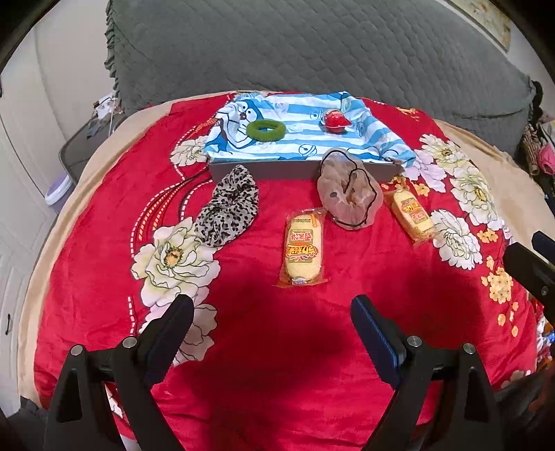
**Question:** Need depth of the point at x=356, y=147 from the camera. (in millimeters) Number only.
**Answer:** 366

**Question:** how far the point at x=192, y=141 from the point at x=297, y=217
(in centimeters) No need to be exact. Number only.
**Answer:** 28

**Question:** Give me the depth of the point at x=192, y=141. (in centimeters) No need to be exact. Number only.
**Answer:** 37

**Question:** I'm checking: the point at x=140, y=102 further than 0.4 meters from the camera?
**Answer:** Yes.

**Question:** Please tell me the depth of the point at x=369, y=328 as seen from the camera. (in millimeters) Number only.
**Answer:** 86

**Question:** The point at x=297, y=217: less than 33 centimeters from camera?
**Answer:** Yes.

